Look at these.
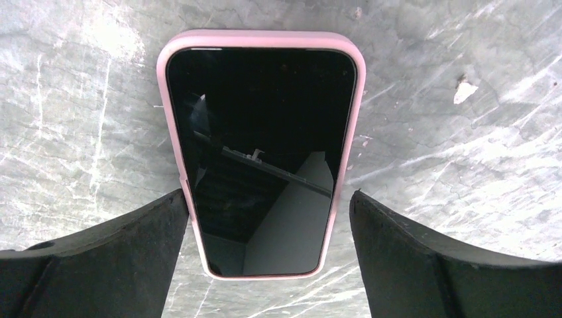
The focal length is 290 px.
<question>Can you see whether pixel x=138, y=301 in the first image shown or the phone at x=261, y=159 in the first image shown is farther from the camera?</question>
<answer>The phone at x=261, y=159 in the first image shown.</answer>
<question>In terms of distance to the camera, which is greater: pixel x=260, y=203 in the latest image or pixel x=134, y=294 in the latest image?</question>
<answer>Pixel x=260, y=203 in the latest image.</answer>
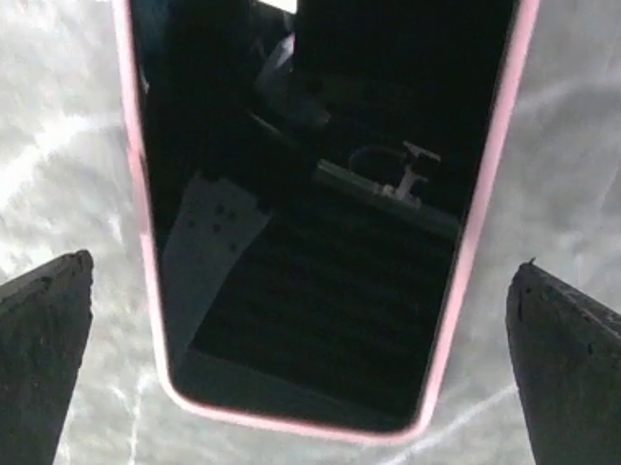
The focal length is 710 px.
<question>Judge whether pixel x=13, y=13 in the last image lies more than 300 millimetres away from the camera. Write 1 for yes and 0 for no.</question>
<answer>0</answer>
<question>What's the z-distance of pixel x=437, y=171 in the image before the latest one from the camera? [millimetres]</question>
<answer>157 millimetres.</answer>
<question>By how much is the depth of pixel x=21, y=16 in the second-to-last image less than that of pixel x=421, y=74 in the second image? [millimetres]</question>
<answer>42 millimetres.</answer>
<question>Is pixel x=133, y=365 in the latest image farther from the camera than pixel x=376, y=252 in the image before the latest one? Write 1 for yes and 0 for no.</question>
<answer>1</answer>
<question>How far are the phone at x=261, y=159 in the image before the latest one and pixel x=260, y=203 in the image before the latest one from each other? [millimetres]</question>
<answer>28 millimetres.</answer>
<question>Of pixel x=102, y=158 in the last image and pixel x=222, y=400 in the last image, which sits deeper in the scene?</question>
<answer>Pixel x=222, y=400 in the last image.</answer>
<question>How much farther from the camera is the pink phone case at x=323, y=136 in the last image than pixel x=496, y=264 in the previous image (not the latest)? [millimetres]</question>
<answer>96 millimetres.</answer>
